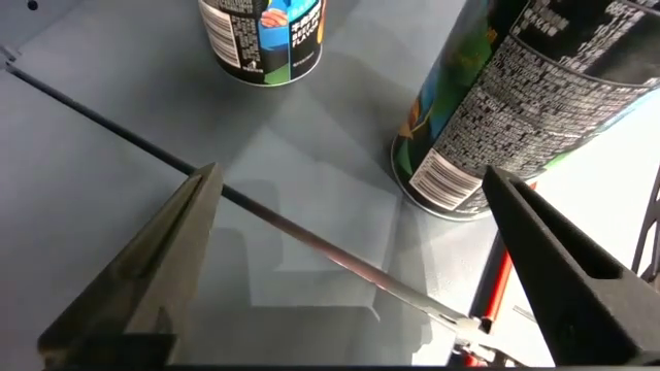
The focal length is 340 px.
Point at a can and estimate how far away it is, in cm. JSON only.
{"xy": [264, 32], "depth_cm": 16.7}
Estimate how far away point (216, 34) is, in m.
0.18
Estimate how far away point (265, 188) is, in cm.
17.4
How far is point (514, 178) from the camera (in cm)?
11.4
